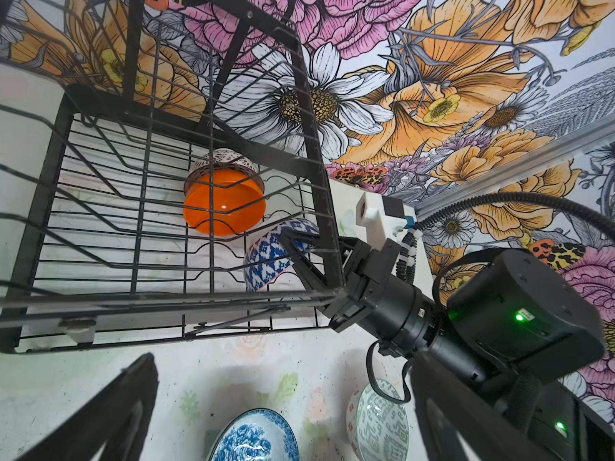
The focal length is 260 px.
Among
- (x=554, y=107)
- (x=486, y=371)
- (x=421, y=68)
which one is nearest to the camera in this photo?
(x=486, y=371)

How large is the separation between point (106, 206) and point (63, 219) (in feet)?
0.151

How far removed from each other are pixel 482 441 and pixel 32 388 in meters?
0.366

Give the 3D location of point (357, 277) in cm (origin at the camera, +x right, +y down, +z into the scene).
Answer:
(4.0, 3.5, 21.8)

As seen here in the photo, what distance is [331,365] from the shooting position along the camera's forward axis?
1.519ft

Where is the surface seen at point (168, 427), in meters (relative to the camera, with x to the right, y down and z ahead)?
(-0.162, 0.213, 0.294)

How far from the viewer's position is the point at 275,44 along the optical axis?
0.352 m

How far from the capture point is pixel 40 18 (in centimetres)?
28.1

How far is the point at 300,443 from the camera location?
0.386 meters

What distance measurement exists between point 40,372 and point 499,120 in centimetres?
80.4

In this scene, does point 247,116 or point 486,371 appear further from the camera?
point 247,116

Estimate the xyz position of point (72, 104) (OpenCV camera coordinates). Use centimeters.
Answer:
(-29.4, -14.7, 29.3)

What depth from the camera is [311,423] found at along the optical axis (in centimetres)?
40.5

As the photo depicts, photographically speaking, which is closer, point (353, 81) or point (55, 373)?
point (55, 373)

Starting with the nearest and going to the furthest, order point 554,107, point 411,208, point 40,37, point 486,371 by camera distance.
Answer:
point 486,371, point 40,37, point 554,107, point 411,208

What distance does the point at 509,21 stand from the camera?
376 millimetres

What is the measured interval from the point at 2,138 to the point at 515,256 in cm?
52.9

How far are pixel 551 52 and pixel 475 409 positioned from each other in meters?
0.577

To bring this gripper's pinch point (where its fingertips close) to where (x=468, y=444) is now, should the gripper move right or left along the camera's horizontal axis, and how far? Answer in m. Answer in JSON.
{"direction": "right", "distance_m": 0.054}

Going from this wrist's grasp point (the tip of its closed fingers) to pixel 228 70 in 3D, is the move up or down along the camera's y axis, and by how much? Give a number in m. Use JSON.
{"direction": "up", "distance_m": 0.227}

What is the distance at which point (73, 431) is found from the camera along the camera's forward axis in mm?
59

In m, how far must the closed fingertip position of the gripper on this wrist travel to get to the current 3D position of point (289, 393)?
0.354

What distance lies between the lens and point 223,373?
1.146 feet

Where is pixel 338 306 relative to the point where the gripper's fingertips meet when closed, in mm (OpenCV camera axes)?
(35, 14, 137)

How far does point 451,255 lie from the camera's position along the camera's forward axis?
816 mm

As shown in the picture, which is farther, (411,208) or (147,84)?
(411,208)

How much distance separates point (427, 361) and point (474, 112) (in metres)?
0.571
